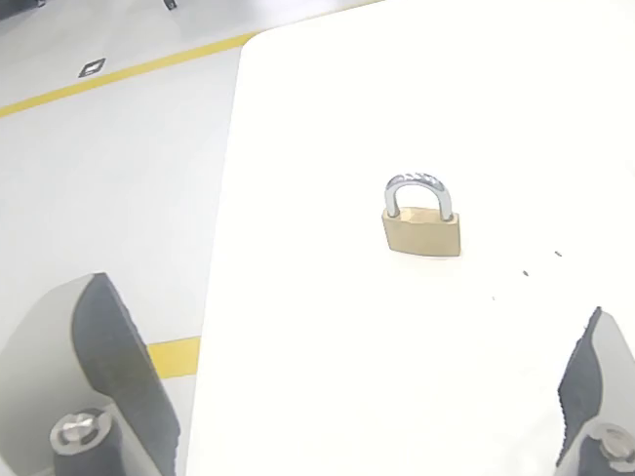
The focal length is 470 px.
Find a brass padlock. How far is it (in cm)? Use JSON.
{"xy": [416, 229], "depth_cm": 27.3}
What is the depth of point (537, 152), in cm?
31.2
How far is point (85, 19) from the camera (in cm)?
236.4
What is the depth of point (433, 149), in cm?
33.3
